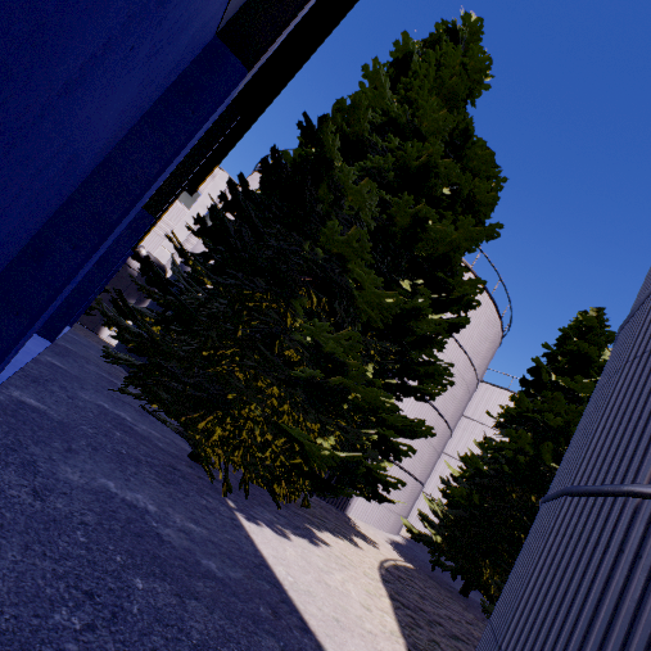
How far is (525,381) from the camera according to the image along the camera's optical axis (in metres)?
15.9

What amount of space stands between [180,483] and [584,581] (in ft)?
19.2

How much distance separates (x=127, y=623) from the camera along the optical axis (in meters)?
2.85

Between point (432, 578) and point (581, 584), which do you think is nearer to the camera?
point (581, 584)

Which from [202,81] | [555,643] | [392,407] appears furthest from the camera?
[392,407]

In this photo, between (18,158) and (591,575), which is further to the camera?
(591,575)

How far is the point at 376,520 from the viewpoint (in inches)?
683

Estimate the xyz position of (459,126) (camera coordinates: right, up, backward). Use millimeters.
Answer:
(3454, 5053, -10670)

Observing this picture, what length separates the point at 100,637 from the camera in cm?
259

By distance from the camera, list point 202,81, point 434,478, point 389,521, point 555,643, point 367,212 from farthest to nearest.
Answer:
1. point 434,478
2. point 389,521
3. point 367,212
4. point 202,81
5. point 555,643

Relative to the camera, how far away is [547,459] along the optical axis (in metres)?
13.3

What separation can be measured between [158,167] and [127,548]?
4011 millimetres

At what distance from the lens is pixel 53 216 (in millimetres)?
4431

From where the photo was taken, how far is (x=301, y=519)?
32.2 ft

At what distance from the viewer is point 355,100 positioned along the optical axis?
986 centimetres

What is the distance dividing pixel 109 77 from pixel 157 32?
0.56 m

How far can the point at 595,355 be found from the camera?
48.1ft

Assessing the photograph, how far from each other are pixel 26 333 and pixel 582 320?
1790 centimetres

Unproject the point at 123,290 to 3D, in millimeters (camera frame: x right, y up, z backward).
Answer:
(-13978, 2307, -29691)

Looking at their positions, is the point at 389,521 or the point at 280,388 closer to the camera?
the point at 280,388

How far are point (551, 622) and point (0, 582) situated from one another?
13.7ft

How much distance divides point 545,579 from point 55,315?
14.1 meters

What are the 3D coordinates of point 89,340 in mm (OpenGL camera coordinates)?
(-11766, -855, -21233)
